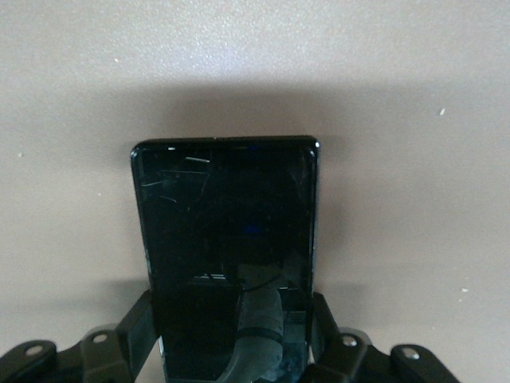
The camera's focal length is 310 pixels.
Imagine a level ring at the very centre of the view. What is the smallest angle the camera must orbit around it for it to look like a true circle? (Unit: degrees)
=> 20
